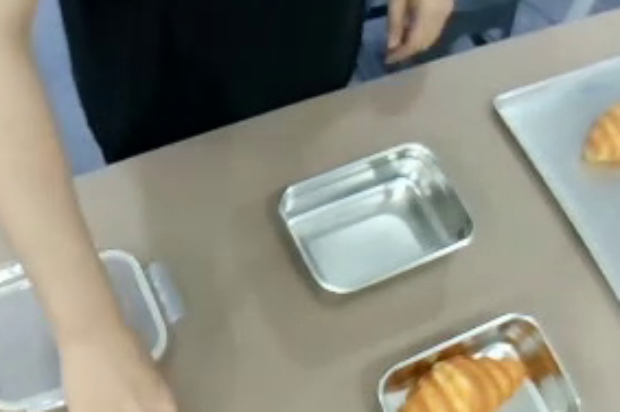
For the container located at (x=366, y=222), the width is 12 cm.
The longest side of the container located at (x=366, y=222) is approximately 18 cm.
Along the camera's viewing axis, the croissant located at (x=461, y=393) is 71 cm out.
The distance between the lens and the container located at (x=366, y=222) is 84 cm.
